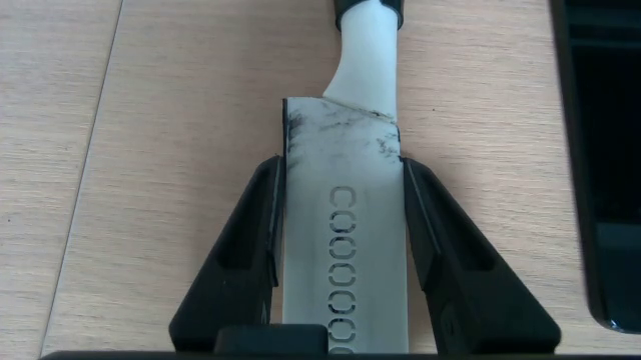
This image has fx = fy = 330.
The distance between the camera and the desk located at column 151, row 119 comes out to 153 mm.
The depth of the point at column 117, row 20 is 167 mm.
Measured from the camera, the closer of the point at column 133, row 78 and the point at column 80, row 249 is the point at column 80, row 249.
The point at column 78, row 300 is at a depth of 132 mm.
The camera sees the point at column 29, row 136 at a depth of 150 mm.
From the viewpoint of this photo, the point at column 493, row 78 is 162 mm away.
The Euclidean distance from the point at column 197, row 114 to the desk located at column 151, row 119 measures 21 mm.
